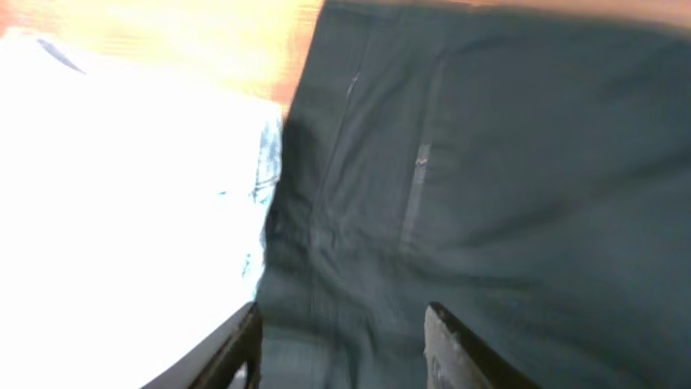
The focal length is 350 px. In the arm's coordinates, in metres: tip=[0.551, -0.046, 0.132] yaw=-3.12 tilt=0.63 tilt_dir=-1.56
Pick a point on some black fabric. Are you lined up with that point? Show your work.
Black fabric: pixel (483, 192)
Spot straight below the gripper: (343, 283)
Error right in the picture ≈ 0.093 m
Error up in the picture ≈ 0.060 m
Picture right, in the arm's axes = (cos(yaw), sin(yaw)) = (cos(-3.12), sin(-3.12)) = (-1.000, -0.022)
Picture up, in the arm's axes = (-sin(yaw), cos(yaw)) = (0.022, -1.000)
Move = error right × picture right + error up × picture up = 0.093 × (-1.000, -0.022) + 0.060 × (0.022, -1.000) = (-0.092, -0.062) m
New position = tip + move = (0.551, -0.046) + (-0.092, -0.062) = (0.459, -0.108) m
Distance to move = √((-0.092)² + (-0.062)²) = 0.111 m
Lined up (within 0.02 m)? 0.111 ≥ 0.02, so no
